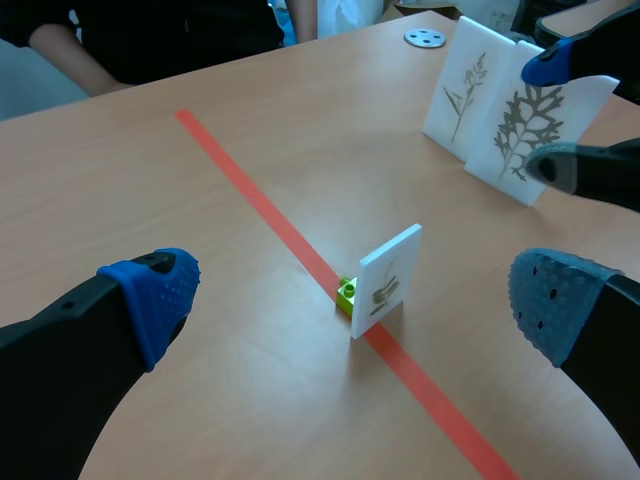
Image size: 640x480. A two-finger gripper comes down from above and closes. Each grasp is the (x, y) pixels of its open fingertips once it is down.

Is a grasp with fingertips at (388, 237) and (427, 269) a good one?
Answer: Yes

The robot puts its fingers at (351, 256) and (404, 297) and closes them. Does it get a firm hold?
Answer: Yes

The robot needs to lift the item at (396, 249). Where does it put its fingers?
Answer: [[341, 301], [425, 242]]

